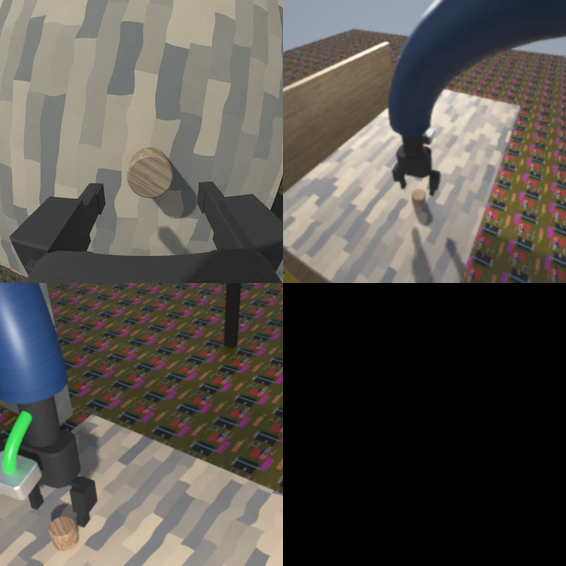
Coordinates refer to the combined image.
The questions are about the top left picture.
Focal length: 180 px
Measured from the camera, the cylinder near (150, 172) is 14.1 centimeters away.
The estimated distance from pixel (25, 135) to the cylinder near (150, 172) is 13.9 centimeters.
The segment joining pixel (185, 167) and pixel (238, 81) has a length of 10.1 centimeters.
The camera's distance to pixel (77, 57) comes out to 15.8 centimeters.
Between pixel (238, 81) and pixel (181, 236), the one closer to the camera is pixel (238, 81).
